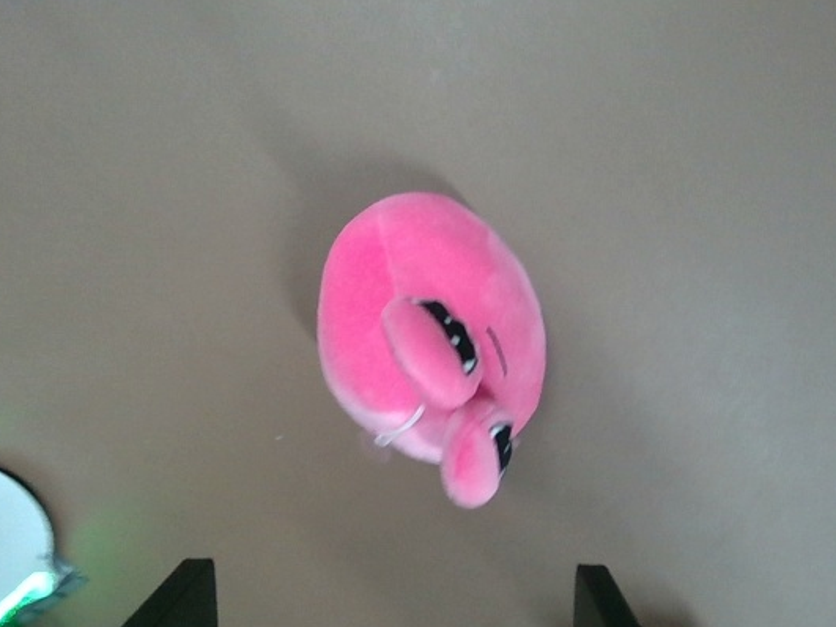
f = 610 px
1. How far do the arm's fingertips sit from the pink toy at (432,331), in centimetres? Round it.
17
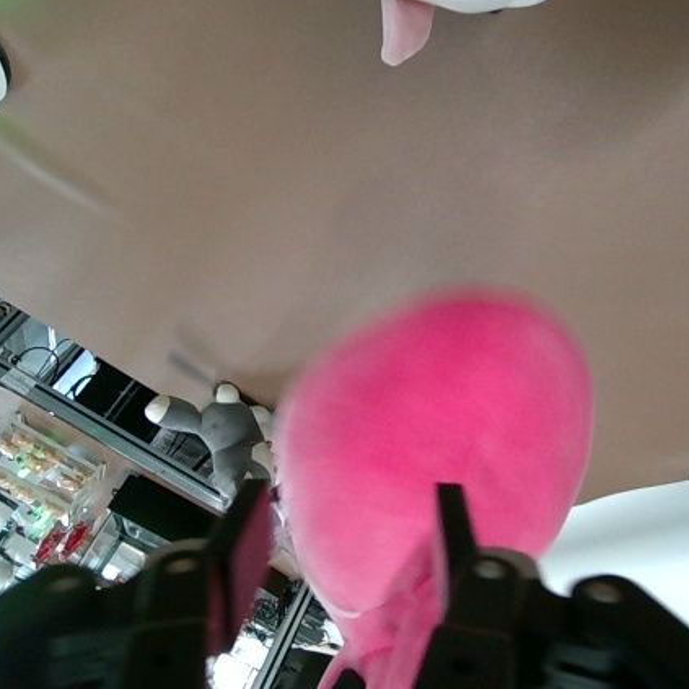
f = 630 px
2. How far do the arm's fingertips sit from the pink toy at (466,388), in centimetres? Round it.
5
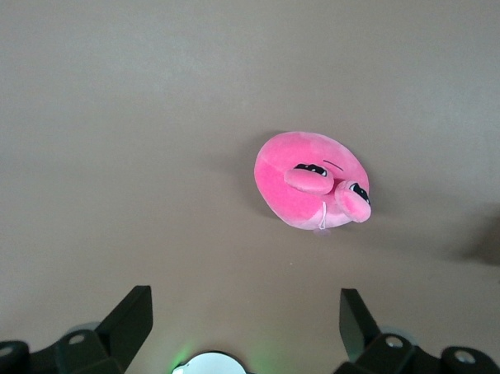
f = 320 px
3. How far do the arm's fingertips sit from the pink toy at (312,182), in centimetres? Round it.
26
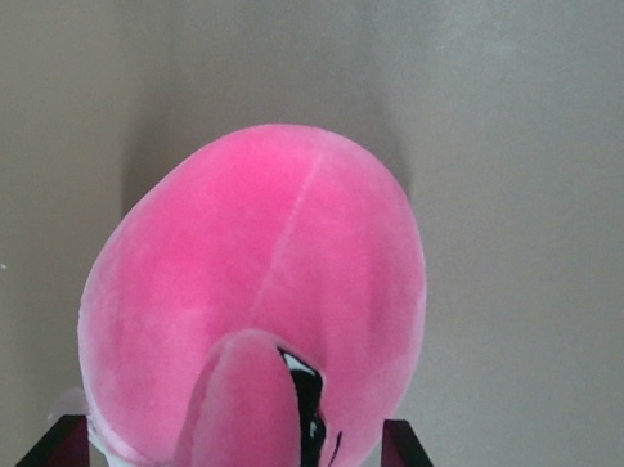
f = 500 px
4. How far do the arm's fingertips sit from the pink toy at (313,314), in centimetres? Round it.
5
